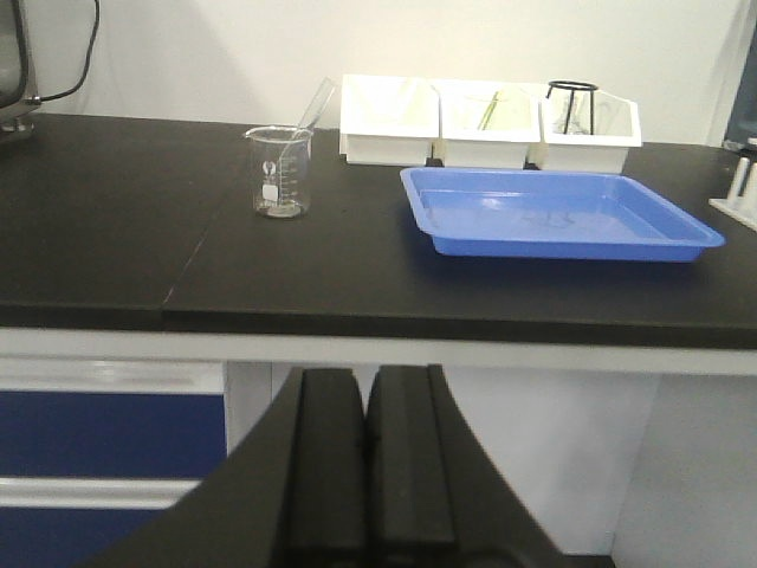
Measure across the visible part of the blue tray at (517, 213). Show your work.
Actual span ≈ 32.6 cm
Edges: (412, 210), (696, 220)
Span in the image = sqrt((696 - 412)^2 + (220 - 210)^2) = 284 px
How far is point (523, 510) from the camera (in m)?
0.08
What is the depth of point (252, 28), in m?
1.11
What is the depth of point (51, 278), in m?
0.54
